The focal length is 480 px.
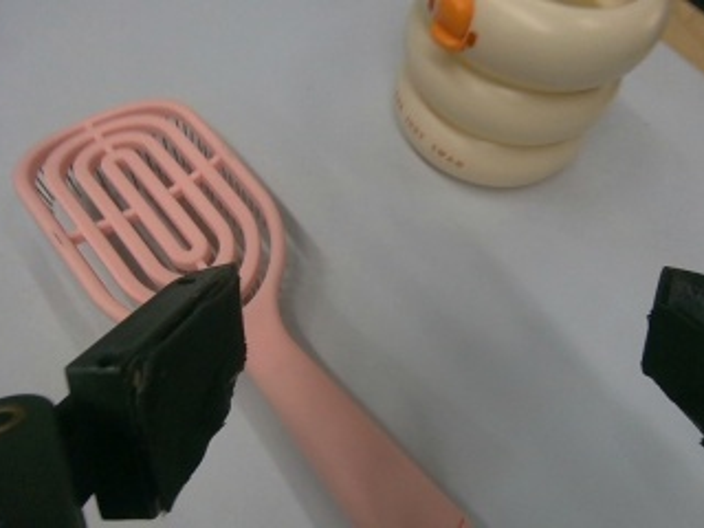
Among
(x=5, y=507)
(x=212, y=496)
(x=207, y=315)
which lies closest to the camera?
(x=5, y=507)

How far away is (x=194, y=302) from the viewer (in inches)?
3.13

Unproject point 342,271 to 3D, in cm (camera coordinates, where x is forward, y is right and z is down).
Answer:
(21.8, -0.4, 0.3)

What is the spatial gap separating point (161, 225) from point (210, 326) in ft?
0.40

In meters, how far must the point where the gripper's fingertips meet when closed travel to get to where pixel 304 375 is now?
0.07

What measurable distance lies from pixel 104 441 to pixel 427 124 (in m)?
0.19

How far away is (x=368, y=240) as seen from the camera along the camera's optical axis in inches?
8.88

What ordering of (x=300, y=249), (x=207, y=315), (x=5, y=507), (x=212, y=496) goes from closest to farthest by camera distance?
1. (x=5, y=507)
2. (x=207, y=315)
3. (x=212, y=496)
4. (x=300, y=249)

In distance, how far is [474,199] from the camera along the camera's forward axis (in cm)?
24.0

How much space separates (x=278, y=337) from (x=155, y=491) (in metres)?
0.11

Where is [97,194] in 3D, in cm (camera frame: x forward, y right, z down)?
(19.1, -9.6, -2.6)

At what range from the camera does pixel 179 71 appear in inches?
10.39

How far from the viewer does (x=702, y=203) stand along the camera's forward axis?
248mm

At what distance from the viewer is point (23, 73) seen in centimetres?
25.6

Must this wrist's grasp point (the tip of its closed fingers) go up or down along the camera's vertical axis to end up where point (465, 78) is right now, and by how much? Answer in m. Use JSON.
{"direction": "up", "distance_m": 0.081}

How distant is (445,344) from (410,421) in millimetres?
36

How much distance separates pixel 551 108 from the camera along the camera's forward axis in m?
0.19

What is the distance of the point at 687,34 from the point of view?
342 mm

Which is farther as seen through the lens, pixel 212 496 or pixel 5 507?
pixel 212 496

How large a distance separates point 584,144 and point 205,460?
24.7cm

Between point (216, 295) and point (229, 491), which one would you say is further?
point (229, 491)

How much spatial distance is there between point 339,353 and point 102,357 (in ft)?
0.46

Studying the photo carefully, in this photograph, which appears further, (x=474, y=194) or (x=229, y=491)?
(x=474, y=194)

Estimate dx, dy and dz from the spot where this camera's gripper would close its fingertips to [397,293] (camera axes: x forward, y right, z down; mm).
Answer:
(104, 2, 7)

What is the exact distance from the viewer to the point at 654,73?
0.963ft

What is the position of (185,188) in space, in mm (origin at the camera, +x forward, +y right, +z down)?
(194, -65, -30)

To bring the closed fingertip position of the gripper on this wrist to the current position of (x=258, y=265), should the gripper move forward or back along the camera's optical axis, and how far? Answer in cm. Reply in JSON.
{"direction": "forward", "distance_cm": 7.7}
